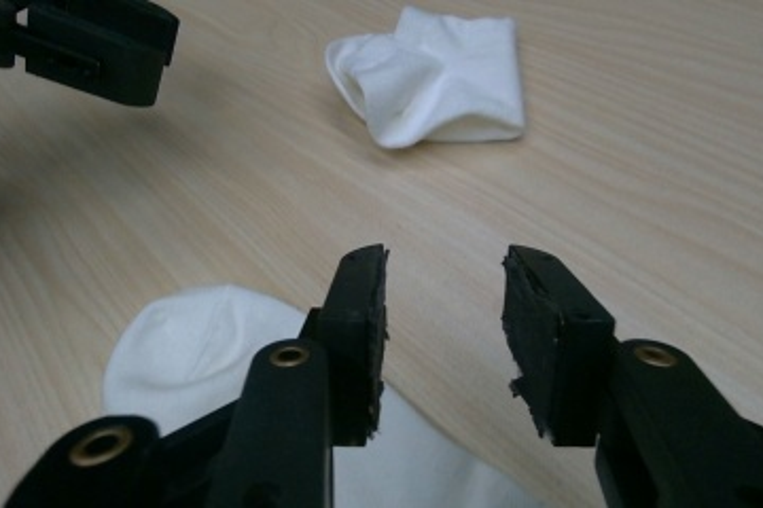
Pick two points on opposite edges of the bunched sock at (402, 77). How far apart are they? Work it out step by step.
Real size ≈ 8.6 cm
Edge pixels: (335, 83), (517, 69)
Size in pixels = √((517 − 335)² + (83 − 69)²) = 183 px
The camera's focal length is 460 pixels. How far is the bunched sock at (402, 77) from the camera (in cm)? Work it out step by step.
Distance from the camera = focal length × real size / size in pixels = 460 × 8.6 / 183 = 21.6 cm
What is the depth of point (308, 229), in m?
0.197
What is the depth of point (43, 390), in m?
0.169
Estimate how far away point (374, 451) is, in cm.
14.6
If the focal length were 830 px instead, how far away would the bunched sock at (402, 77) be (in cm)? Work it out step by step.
Distance from the camera = focal length × real size / size in pixels = 830 × 8.6 / 183 = 39.0 cm
